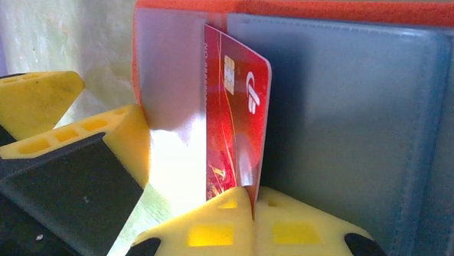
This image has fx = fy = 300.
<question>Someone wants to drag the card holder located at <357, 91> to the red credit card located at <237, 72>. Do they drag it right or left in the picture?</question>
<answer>Left</answer>
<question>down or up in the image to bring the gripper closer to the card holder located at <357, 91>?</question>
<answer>Up</answer>
